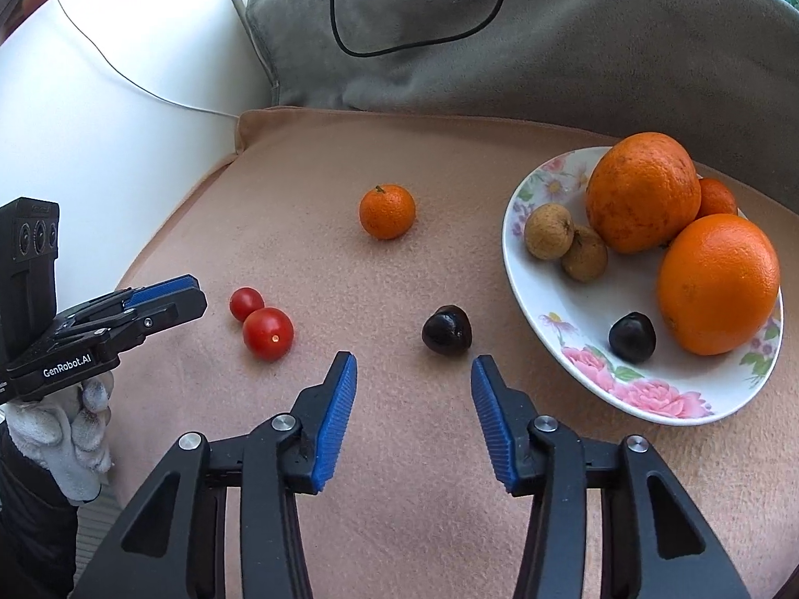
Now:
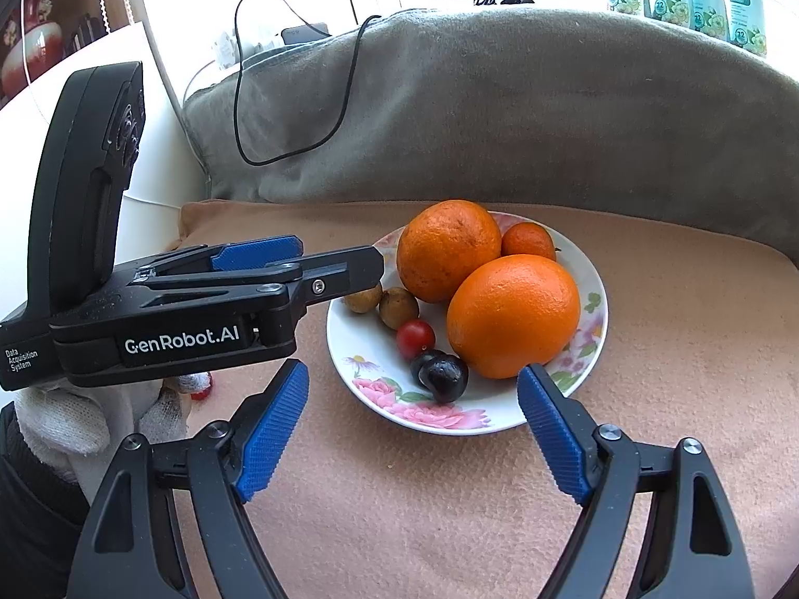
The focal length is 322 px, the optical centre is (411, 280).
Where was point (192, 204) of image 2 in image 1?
[254, 112]
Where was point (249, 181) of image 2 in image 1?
[331, 87]
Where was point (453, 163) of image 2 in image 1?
[624, 93]
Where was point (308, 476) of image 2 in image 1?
[467, 480]
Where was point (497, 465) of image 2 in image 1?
[687, 455]
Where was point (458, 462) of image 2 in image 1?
hidden
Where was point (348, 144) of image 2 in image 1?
[492, 45]
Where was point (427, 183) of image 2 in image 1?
[587, 109]
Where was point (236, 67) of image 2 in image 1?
out of view
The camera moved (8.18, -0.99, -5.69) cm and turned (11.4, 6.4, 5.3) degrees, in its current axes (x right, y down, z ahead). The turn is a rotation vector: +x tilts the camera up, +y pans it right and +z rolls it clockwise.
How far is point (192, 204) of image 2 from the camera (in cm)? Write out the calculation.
Same point in image 1: (254, 112)
Lens distortion: too large to triangulate
Depth ≈ 40.7 cm
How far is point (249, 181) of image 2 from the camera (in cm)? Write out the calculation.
Same point in image 1: (331, 87)
Lens distortion: too large to triangulate
Depth ≈ 40.9 cm
